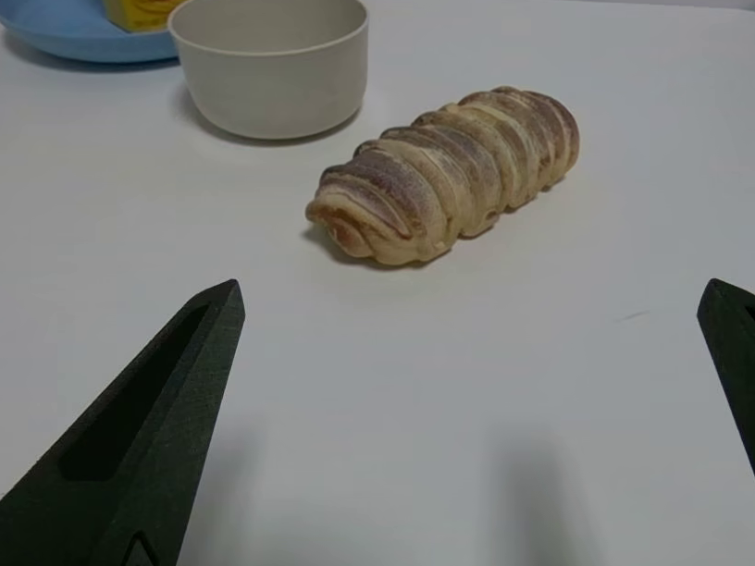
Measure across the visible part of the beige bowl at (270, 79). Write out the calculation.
Real span ≈ 10.1 cm
Edges: (181, 63), (366, 63)
Apparent span = 366 − 181 = 185 px
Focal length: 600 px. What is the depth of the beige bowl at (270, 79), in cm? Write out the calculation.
Depth = focal length × real span / apparent span = 600 × 10.1 / 185 = 32.8 cm
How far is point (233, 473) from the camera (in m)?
0.201
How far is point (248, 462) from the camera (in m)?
0.204
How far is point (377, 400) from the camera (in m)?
0.224
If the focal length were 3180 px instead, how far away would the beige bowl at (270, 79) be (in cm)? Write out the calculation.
Depth = focal length × real span / apparent span = 3180 × 10.1 / 185 = 173.6 cm
